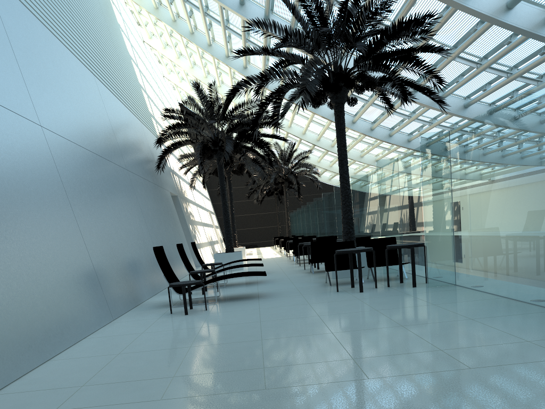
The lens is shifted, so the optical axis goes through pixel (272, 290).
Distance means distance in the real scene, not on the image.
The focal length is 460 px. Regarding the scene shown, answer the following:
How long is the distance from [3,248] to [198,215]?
2194cm

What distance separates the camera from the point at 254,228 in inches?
1629

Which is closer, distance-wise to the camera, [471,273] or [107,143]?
[471,273]

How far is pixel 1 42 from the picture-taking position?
6863 millimetres

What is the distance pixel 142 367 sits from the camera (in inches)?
183

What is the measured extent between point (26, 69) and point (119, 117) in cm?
622

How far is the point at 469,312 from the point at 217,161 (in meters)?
12.7

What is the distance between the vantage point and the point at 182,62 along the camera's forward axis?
1081 inches

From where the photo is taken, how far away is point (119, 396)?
12.5 feet

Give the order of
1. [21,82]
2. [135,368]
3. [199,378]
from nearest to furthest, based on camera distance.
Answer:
[199,378] → [135,368] → [21,82]

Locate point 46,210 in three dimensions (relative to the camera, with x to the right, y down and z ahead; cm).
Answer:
(-318, -114, 654)

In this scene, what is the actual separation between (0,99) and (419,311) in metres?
6.27

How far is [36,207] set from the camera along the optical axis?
6.25 m

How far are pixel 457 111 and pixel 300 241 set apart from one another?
7.24m

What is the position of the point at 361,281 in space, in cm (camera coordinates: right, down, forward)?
(160, -16, 835)

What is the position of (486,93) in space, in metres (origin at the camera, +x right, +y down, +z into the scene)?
(6.91, -6.36, 15.01)

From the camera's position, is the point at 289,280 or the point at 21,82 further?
the point at 289,280

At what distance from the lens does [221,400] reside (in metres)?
3.48

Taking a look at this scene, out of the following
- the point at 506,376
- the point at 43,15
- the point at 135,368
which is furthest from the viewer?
the point at 43,15

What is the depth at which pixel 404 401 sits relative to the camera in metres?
3.15

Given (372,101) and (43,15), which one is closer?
(43,15)

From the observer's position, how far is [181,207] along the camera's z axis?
2054 cm

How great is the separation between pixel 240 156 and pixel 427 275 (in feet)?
47.6
